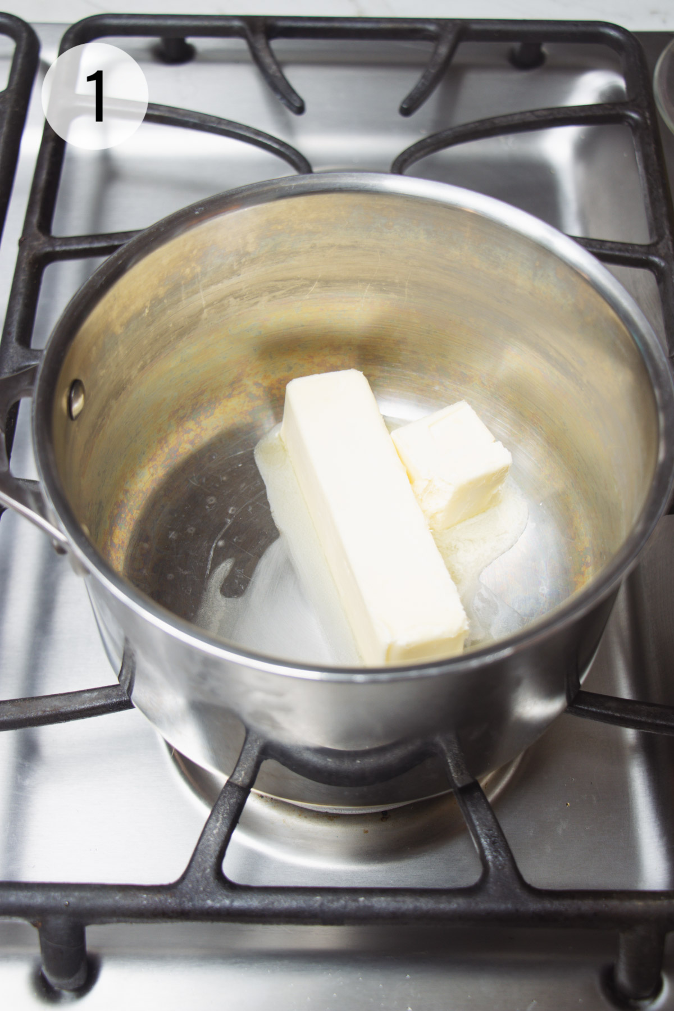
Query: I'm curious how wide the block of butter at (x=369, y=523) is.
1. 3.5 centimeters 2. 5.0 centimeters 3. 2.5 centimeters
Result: 1
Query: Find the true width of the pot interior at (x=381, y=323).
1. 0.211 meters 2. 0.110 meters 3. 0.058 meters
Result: 1
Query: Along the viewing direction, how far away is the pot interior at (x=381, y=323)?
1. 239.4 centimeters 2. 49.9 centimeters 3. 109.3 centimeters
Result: 2
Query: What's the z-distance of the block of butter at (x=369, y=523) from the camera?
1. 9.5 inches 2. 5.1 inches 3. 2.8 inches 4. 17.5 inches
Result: 4
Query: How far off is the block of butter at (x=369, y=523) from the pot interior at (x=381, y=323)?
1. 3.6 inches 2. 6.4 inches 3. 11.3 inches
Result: 1
